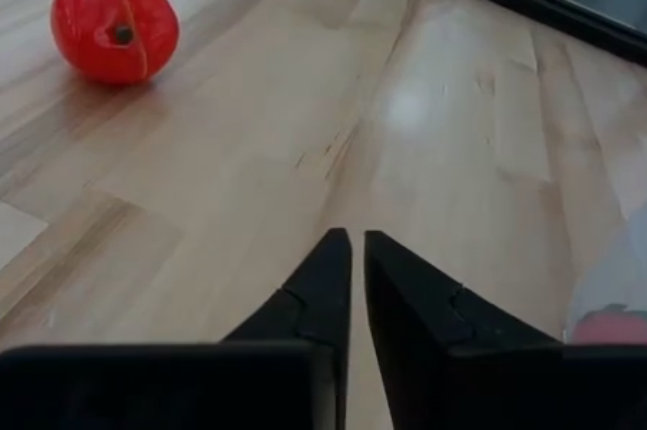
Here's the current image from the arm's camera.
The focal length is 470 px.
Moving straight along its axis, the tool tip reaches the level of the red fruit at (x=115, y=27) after 5.2 inches.
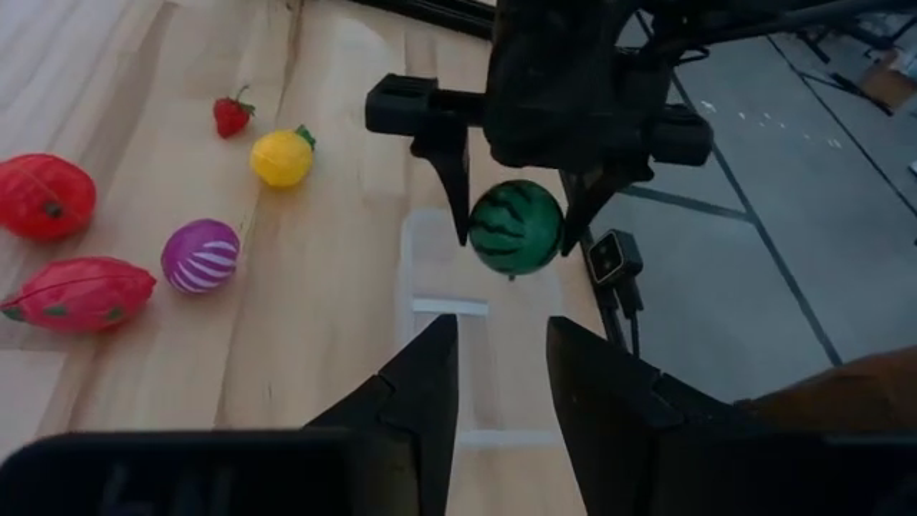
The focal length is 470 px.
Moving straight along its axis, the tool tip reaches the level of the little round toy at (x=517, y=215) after 6.9 inches.
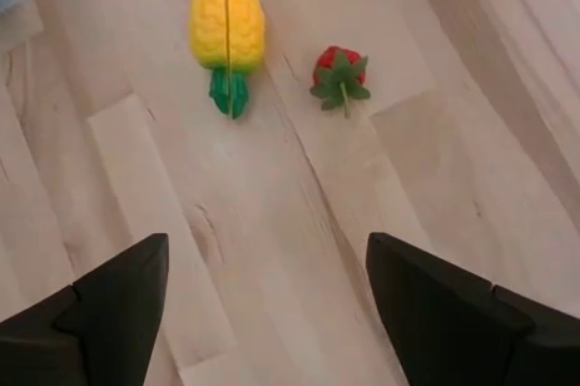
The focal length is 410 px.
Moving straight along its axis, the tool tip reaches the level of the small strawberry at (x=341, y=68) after 5.9 inches.
